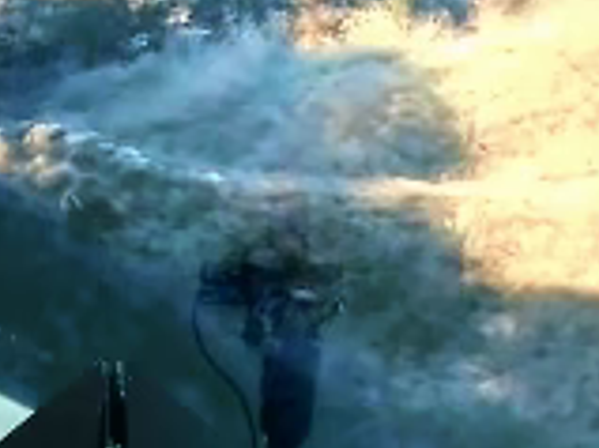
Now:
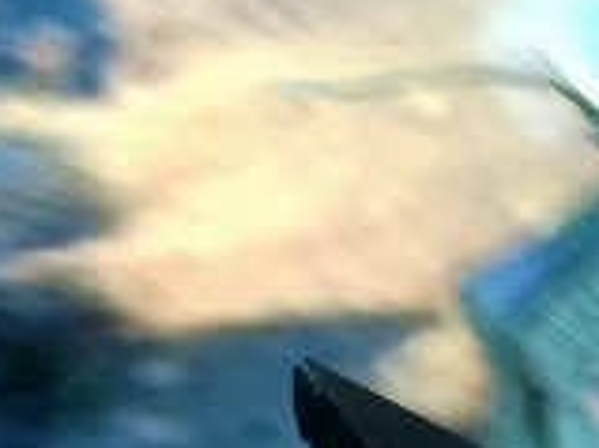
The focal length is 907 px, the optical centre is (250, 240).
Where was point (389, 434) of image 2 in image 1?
on the gripper
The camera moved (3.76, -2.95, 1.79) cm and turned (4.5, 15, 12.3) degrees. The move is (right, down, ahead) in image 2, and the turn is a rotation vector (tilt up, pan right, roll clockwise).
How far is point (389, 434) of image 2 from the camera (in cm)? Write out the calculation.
Match in image 1: it moves with the camera, so can't triangulate
Estimated depth ≈ 13.0 cm
